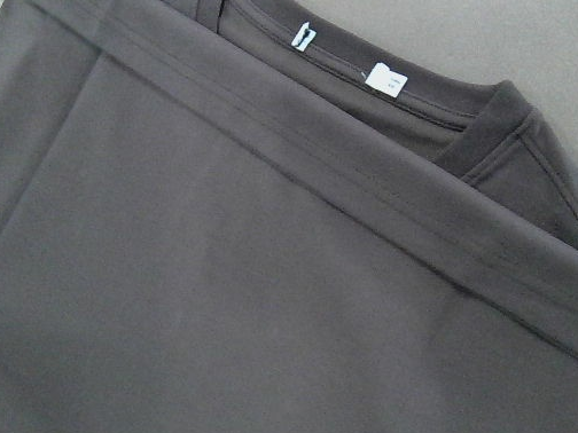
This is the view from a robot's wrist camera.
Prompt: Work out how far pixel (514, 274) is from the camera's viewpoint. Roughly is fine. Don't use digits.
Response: Two hundred fifty millimetres

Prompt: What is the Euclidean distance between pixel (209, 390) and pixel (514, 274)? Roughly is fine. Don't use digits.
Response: One hundred seventy-three millimetres

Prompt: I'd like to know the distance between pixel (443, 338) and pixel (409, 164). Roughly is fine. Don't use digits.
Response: Ninety millimetres

